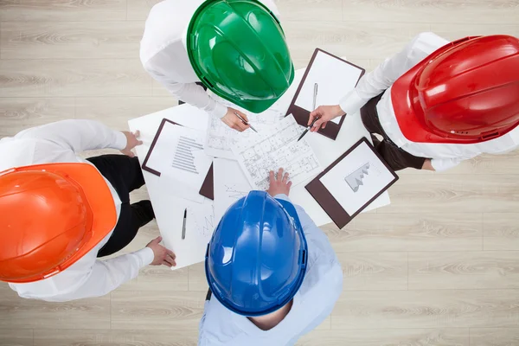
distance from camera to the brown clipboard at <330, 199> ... 1.6 m.
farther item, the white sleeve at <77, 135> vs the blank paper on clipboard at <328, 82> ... The blank paper on clipboard.
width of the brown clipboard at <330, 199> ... 0.2 m.
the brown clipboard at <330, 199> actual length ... 0.3 m.
